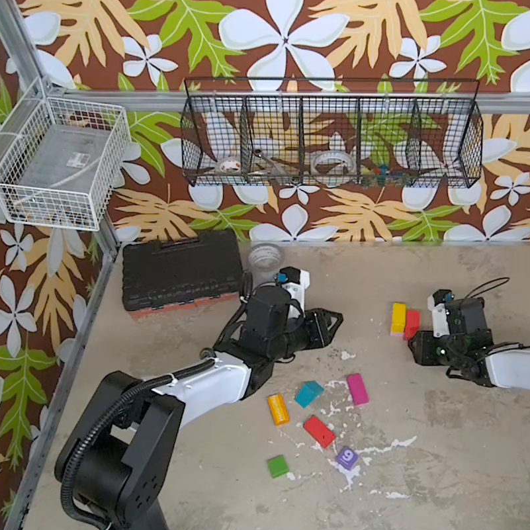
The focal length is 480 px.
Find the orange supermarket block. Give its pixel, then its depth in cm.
(280, 414), 92.8 cm
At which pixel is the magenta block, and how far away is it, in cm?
(360, 396), 96.3 cm
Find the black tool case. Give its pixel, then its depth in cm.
(173, 272), 112.0 cm
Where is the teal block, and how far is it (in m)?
(309, 390), 0.952 m
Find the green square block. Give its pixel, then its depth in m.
(277, 465), 0.885 m
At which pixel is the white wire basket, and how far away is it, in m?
(55, 162), 0.873 m
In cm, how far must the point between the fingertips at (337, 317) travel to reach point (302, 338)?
12.1
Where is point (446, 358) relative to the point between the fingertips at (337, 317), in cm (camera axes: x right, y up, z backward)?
19.9, -7.4, 2.1
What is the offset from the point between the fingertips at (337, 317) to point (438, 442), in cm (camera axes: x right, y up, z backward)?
18.9, -23.5, 0.2
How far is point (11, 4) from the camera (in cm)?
82.1
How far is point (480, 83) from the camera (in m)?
0.912
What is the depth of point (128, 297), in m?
1.052
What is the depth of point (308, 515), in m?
0.830
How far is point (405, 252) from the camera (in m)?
1.226
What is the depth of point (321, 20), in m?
0.847
